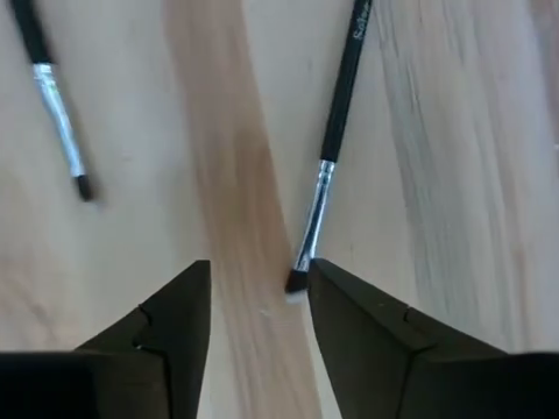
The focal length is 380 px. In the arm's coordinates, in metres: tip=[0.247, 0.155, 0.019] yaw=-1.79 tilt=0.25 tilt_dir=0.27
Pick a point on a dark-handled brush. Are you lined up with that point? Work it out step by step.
Dark-handled brush: pixel (332, 157)
Where the gripper would land: (268, 253)
Gap right in the image ≈ 0.023 m
Gap up in the image ≈ 0.036 m
Image right, in the arm's axes = (cos(yaw), sin(yaw)) = (cos(-1.79), sin(-1.79)) = (-0.217, -0.976)
Image up, in the arm's axes = (-sin(yaw), cos(yaw)) = (0.976, -0.217)
Move = gap right · image right + gap up · image up = 0.023 · (-0.217, -0.976) + 0.036 · (0.976, -0.217) = (0.030, -0.030) m
New position = tip + move = (0.247, 0.155) + (0.030, -0.030) = (0.277, 0.125) m
Distance to move = √(0.030² + (-0.030)²) = 0.042 m
Lined up (within 0.02 m)? 0.042 ≥ 0.02, so no
